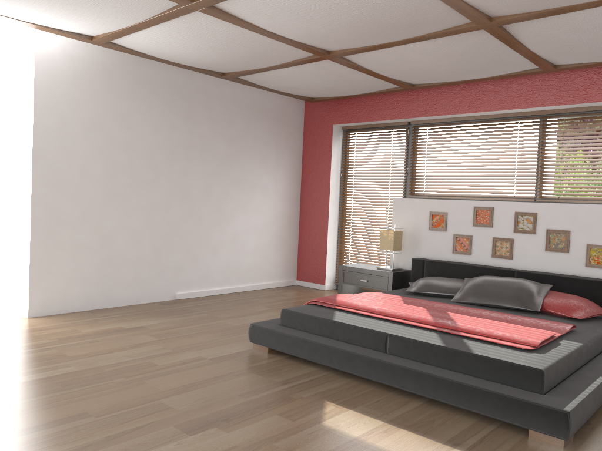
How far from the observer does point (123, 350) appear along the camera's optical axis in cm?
365

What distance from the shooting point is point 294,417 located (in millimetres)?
2645

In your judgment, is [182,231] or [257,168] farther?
[257,168]

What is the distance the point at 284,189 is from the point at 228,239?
109cm

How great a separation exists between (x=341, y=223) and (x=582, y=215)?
2.92 m

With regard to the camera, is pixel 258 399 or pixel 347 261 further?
pixel 347 261

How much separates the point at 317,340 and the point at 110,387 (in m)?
1.30

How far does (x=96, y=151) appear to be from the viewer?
15.8 feet

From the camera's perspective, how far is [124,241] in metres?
5.10

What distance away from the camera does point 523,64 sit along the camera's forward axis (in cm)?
449

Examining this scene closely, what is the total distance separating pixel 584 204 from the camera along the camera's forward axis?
4842 mm

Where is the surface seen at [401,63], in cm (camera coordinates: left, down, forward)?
(-87, -140, 448)

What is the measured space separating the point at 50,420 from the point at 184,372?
0.90 m

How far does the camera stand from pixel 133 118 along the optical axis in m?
5.08

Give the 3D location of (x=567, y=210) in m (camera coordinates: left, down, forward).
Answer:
(-2.38, -0.13, 4.66)

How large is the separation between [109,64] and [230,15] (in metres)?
1.80

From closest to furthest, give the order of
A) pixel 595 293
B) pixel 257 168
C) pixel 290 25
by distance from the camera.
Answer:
pixel 290 25
pixel 595 293
pixel 257 168

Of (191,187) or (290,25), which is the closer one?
(290,25)

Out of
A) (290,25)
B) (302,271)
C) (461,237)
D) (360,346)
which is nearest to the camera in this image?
(360,346)

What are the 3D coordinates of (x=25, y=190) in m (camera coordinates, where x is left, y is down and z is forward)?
(2.38, -0.30, 4.51)

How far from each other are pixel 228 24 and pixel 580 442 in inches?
133

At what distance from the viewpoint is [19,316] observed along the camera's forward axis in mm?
4498

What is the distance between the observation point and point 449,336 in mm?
3218
